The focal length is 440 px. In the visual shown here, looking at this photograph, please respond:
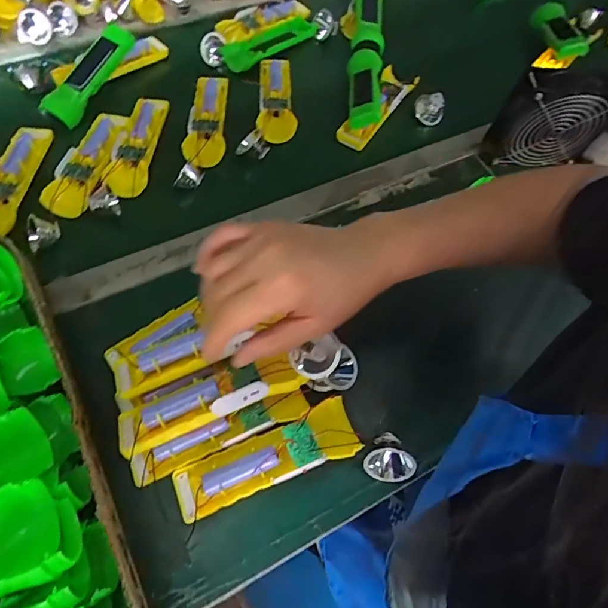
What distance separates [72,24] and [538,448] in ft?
2.68

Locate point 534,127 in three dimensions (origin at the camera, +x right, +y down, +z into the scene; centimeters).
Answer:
(28.2, -21.8, 53.9)

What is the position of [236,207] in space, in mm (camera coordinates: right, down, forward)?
(-88, -125, 561)

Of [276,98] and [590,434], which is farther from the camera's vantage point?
[276,98]

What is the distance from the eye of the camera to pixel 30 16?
608mm

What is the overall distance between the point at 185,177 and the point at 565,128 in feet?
1.54

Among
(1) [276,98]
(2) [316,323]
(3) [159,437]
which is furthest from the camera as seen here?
(1) [276,98]

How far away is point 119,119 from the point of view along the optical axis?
56.3cm

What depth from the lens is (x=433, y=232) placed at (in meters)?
0.32

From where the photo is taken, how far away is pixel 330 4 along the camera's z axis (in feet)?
2.50

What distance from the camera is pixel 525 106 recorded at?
512 millimetres

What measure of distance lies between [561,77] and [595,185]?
0.27 metres

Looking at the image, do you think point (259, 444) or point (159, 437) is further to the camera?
point (259, 444)

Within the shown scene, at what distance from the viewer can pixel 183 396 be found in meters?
0.37

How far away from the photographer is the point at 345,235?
0.994ft

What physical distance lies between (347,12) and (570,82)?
36.0 centimetres

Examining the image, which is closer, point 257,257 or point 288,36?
point 257,257

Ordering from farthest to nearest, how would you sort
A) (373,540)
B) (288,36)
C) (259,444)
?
(288,36) > (373,540) > (259,444)

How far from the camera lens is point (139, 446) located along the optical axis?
0.35m

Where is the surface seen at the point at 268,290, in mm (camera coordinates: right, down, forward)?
(-21, -8, 260)

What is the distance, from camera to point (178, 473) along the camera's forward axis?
38.4 cm

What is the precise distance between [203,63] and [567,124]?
19.77 inches

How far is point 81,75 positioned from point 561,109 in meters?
0.64
